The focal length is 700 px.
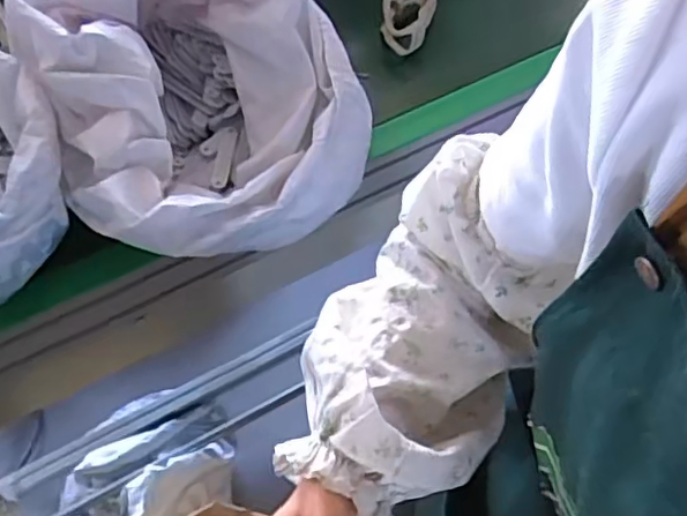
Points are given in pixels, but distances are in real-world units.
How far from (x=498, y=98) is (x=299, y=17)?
0.871 feet

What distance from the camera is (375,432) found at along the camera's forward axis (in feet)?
1.10

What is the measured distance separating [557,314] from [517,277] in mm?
99

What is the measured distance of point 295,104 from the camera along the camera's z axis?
28.75 inches

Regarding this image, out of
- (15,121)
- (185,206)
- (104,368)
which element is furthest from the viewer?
(104,368)

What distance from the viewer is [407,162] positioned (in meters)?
0.83

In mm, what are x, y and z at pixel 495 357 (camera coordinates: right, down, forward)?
(89, 58, 400)

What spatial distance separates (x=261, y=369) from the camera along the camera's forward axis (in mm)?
1439

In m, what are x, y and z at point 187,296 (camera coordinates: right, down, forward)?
(-0.183, 0.046, 0.826)

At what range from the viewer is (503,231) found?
353mm

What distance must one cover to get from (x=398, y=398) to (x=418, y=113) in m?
0.54

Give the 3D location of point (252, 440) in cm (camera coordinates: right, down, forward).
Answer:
(-18.4, 37.0, 139.6)

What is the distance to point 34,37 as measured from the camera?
2.243ft

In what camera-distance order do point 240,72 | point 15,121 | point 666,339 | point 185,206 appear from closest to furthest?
point 666,339 → point 185,206 → point 15,121 → point 240,72

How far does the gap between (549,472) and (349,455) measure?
3.89 inches

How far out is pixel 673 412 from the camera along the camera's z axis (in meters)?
0.21

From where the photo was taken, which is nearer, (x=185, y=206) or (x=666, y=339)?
(x=666, y=339)

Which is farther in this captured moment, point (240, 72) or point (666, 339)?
point (240, 72)

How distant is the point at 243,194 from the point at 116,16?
0.842ft

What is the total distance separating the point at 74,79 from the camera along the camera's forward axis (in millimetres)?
662

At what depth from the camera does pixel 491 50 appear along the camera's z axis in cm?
123.9

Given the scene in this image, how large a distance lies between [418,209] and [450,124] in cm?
46.4

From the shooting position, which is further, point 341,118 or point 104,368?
point 104,368
